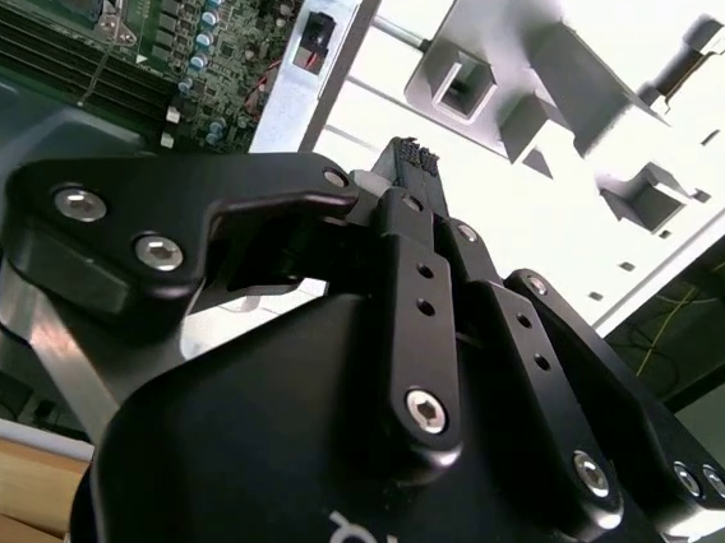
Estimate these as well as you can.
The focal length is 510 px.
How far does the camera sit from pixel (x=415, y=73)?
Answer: ~13.2 inches.
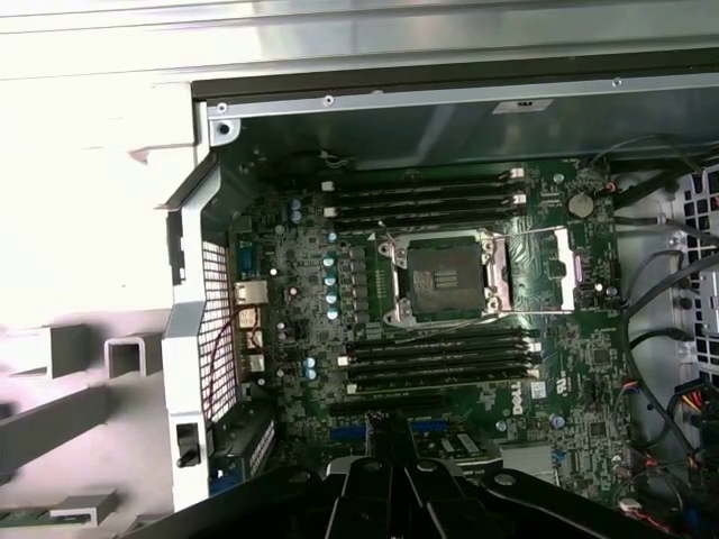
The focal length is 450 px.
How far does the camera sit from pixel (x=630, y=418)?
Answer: ~14.0 inches.
